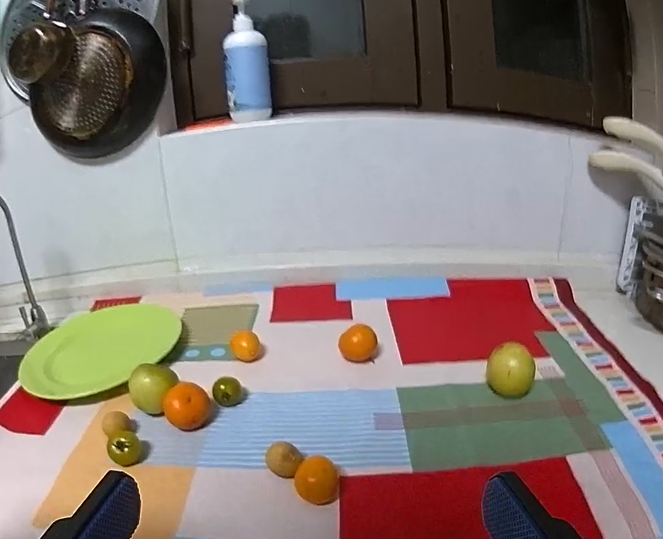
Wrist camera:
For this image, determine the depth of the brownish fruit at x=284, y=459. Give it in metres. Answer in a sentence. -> Along the camera's viewing axis, the brownish fruit at x=284, y=459 is 0.274 m out.
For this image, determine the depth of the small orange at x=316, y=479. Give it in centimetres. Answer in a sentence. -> From the viewpoint of this photo, the small orange at x=316, y=479 is 25.1 cm away.
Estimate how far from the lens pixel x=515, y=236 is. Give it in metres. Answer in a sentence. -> The distance from the camera to pixel x=515, y=236 is 0.591 m.
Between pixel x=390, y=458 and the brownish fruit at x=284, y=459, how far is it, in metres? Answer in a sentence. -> Between the brownish fruit at x=284, y=459 and pixel x=390, y=458, the distance is 0.084 m.
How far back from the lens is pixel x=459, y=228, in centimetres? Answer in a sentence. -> Pixel x=459, y=228 is at a depth of 59.0 cm.
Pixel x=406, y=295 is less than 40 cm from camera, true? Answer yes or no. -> No
